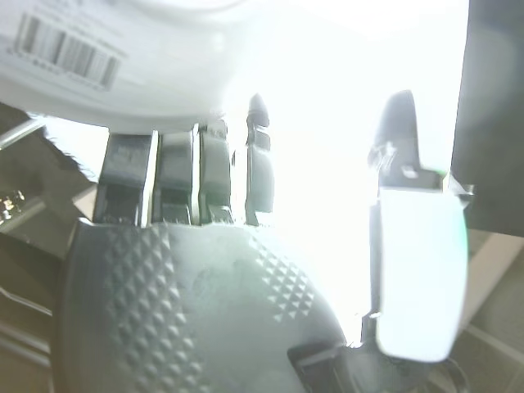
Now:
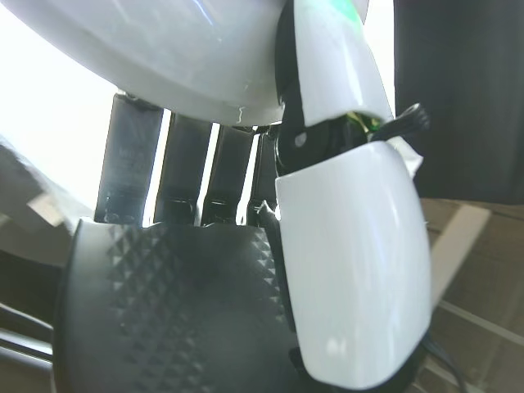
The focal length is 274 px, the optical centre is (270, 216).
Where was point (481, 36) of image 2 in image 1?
out of view
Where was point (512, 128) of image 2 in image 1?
out of view
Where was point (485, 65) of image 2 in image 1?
out of view
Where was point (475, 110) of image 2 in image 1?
out of view
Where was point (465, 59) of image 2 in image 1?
out of view
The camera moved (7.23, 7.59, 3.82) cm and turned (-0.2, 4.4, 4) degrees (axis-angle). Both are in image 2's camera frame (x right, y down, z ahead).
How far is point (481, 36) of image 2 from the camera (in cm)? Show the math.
Same point in image 1: out of view, so can't triangulate
Estimated depth ≈ 58.0 cm
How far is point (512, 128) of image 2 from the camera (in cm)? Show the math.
Same point in image 1: out of view, so can't triangulate
Estimated depth ≈ 67.9 cm
